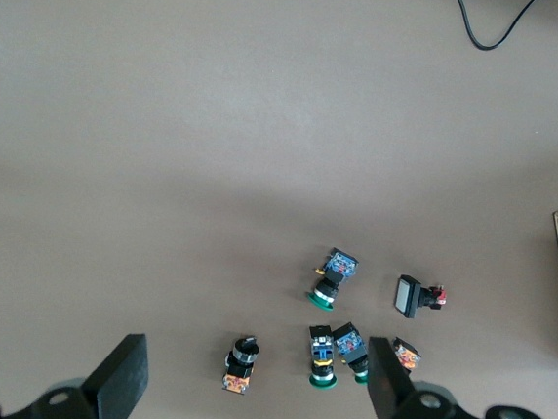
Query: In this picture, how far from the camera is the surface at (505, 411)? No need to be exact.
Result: It's 10 centimeters away.
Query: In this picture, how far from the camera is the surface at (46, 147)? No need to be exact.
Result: It's 49 centimeters away.
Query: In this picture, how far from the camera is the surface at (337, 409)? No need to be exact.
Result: It's 55 centimeters away.
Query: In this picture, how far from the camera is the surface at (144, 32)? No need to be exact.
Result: It's 47 centimeters away.
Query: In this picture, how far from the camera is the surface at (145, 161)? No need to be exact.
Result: It's 50 centimeters away.
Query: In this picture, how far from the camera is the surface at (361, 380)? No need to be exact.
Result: It's 52 centimeters away.
